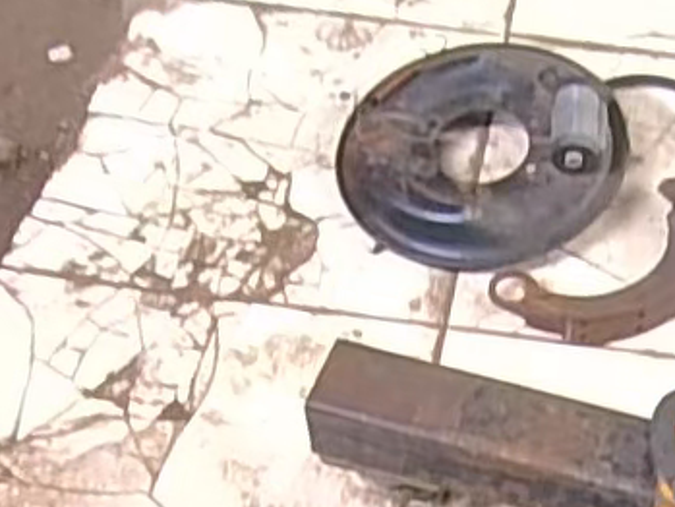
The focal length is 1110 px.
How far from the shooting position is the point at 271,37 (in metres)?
1.230

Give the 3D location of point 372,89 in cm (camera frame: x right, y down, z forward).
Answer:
(3.9, -15.8, 111.6)

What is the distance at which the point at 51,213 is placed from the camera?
1.093 meters

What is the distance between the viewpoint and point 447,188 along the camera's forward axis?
1.021m

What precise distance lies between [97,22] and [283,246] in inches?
14.53

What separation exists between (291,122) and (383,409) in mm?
480

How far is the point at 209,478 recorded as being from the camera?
34.92 inches

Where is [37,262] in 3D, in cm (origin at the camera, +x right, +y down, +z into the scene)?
(-26.1, 1.1, 104.9)

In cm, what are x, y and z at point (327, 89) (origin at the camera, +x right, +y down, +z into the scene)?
(-0.4, -16.3, 116.4)

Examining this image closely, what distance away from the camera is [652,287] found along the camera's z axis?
3.073ft

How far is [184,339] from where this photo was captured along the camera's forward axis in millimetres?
984

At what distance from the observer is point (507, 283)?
96.4 centimetres

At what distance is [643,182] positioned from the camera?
1044 millimetres

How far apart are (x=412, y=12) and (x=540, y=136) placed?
283mm

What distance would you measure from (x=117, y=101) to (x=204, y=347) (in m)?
0.321

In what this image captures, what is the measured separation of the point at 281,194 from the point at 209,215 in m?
0.069

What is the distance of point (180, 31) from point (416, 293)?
43.2 centimetres

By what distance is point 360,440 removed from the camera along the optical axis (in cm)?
74.2
